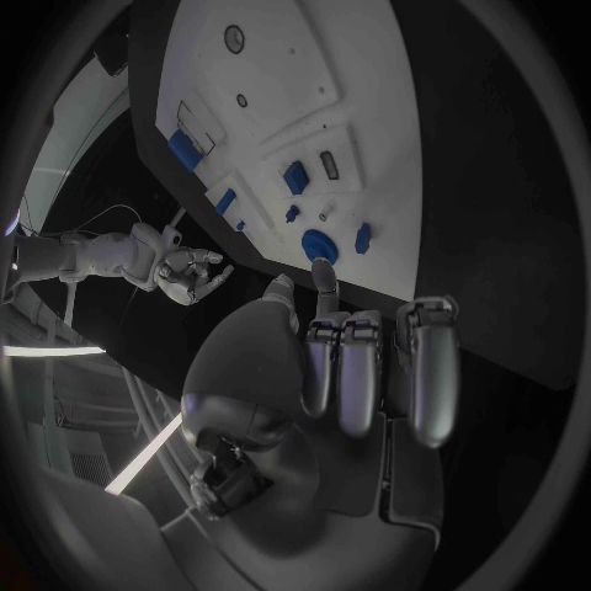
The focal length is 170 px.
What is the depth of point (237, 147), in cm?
17.3
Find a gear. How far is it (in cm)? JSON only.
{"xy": [320, 244], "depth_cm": 22.1}
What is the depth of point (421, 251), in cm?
15.0
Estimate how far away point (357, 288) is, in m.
0.30
